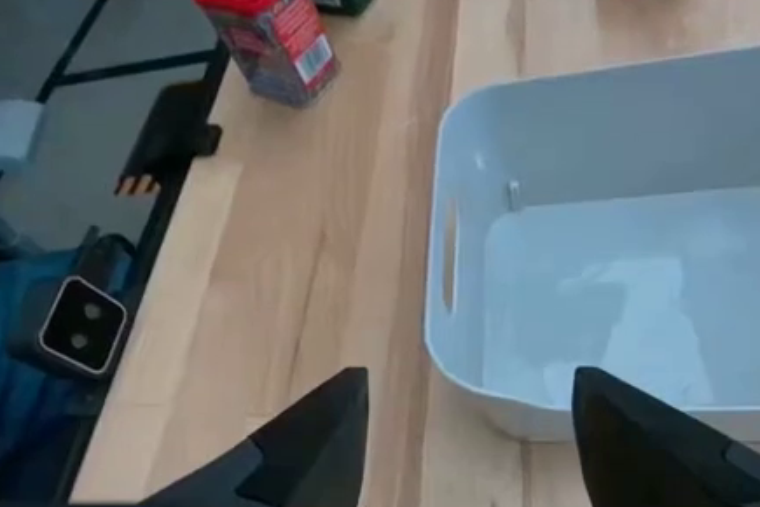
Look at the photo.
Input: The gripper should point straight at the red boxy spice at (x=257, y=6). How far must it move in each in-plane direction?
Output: Left 4.1 inches, then up 3.8 inches.
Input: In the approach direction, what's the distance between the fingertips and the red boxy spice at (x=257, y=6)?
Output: 10.6 inches.
